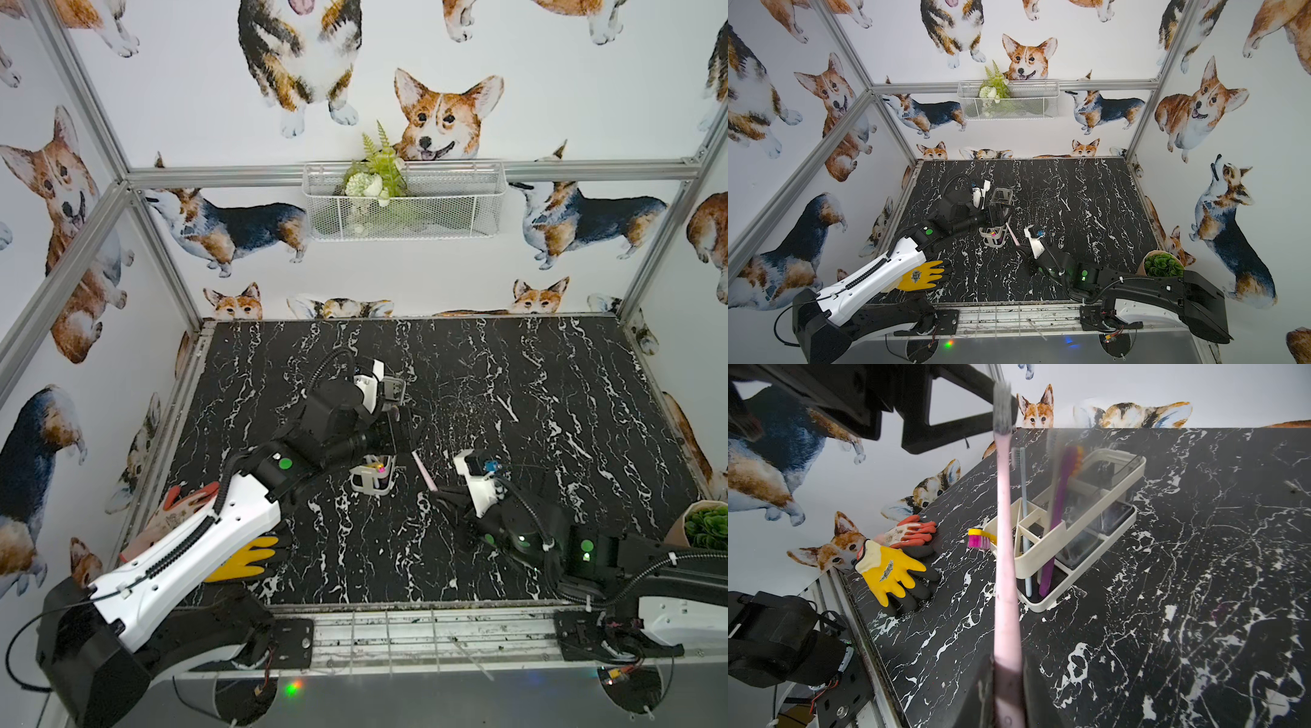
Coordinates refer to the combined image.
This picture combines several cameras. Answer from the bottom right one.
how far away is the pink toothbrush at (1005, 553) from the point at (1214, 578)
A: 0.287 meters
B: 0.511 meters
A
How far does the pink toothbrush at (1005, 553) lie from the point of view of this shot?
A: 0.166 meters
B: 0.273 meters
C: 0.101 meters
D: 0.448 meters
C
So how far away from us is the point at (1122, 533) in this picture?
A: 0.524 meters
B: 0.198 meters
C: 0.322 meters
C
